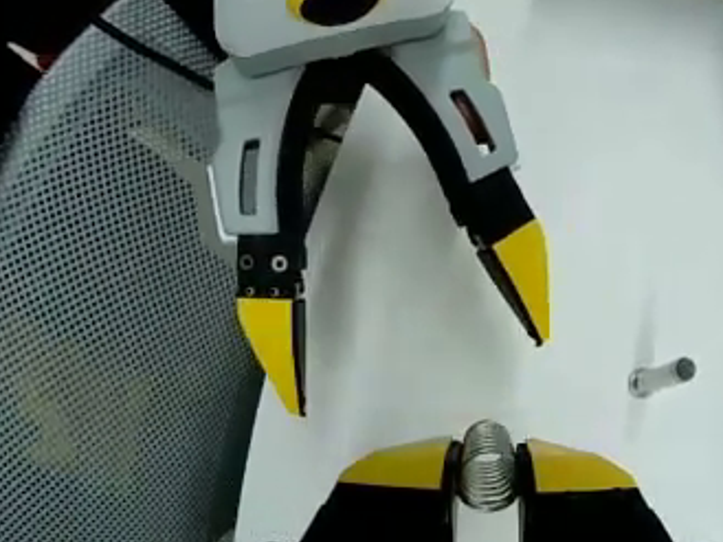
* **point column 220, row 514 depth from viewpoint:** 271 millimeters.
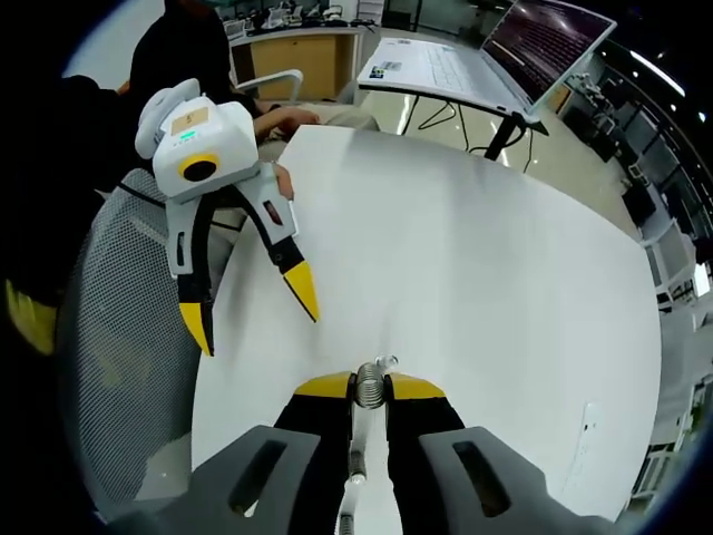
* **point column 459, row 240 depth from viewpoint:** 303 millimeters.
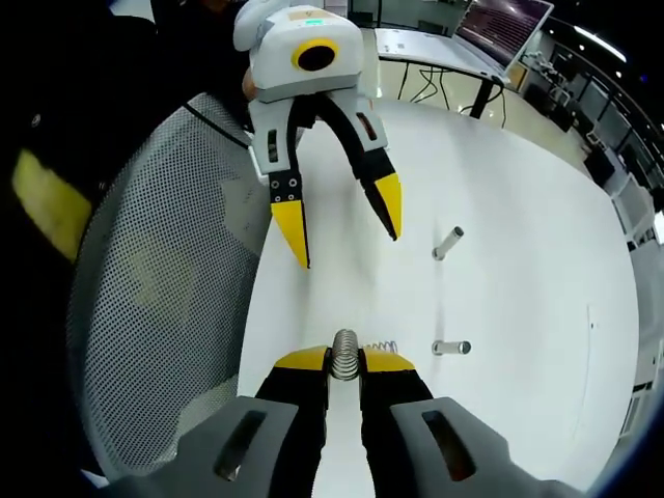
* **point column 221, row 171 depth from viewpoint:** 211 millimeters.
